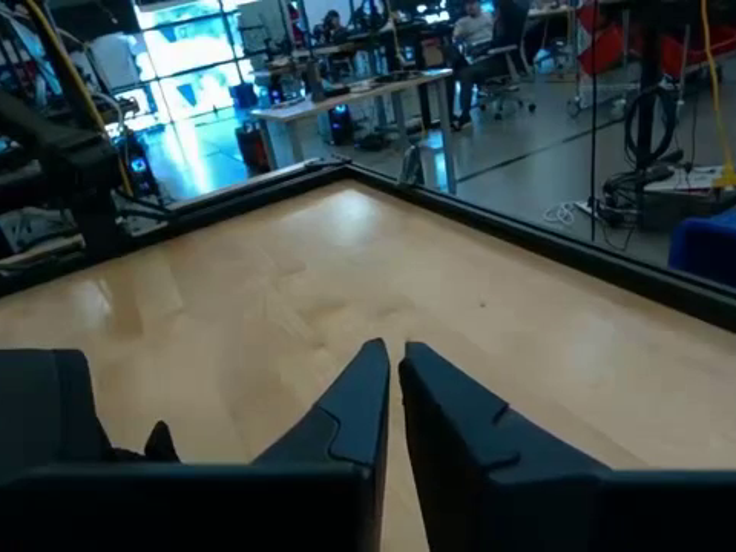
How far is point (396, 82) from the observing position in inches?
104.61

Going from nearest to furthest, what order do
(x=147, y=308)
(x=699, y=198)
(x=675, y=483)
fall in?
(x=675, y=483) → (x=147, y=308) → (x=699, y=198)

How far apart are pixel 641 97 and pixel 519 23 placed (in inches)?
68.83

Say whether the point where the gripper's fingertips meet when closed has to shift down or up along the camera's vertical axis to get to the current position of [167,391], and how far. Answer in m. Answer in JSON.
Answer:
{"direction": "down", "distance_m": 0.070}

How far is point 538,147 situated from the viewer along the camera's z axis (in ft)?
11.169

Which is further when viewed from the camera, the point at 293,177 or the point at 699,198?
the point at 699,198

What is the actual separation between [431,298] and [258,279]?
0.192 m

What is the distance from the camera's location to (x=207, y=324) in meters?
0.453

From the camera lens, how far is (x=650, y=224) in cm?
238.8

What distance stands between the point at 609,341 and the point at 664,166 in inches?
104.07

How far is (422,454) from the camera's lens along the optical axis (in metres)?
0.083

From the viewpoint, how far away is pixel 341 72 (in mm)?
3493

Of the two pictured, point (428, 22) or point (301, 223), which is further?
point (428, 22)

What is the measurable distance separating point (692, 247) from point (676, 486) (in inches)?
55.81

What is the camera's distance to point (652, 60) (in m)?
2.220

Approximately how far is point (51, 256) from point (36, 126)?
17.5 centimetres

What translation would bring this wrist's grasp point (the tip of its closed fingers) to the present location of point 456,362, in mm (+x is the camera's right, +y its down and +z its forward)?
(55, 41, 238)

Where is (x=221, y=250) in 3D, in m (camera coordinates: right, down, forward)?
(-0.181, -0.031, 0.607)

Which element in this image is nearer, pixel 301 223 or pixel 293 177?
pixel 301 223

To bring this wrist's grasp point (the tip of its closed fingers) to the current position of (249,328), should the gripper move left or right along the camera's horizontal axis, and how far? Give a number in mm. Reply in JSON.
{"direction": "left", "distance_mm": 110}

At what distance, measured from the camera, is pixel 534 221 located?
493 mm

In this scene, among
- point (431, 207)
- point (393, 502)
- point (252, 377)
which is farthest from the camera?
point (431, 207)

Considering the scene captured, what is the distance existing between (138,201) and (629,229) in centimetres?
230.0

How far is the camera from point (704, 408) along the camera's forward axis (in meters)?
0.279

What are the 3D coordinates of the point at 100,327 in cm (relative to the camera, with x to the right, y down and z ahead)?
(-26.9, 5.2, 48.5)

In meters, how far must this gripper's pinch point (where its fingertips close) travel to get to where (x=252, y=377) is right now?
0.283

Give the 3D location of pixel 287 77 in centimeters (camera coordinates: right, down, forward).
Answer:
(-57.1, -139.5, 347.9)
